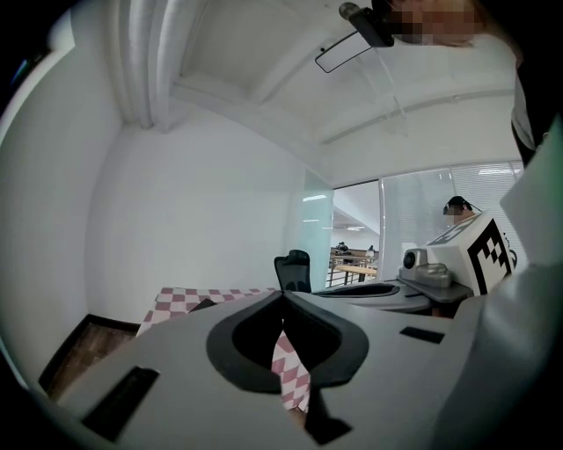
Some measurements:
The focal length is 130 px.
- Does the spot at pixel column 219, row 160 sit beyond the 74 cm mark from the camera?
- Yes.
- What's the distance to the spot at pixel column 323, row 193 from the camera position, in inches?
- 89 in.
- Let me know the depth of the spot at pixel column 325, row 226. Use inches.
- 90 in.
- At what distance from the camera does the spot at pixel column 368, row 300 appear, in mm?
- 89 mm.
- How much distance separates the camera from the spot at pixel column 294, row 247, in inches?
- 74 in.
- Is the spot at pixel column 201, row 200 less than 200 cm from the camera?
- Yes.
